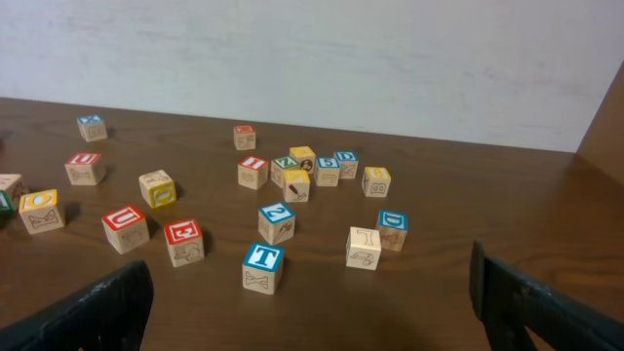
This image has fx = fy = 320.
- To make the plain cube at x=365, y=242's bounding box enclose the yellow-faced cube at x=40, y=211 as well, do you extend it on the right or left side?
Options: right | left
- left
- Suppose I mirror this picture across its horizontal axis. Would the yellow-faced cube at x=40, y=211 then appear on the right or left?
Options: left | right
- left
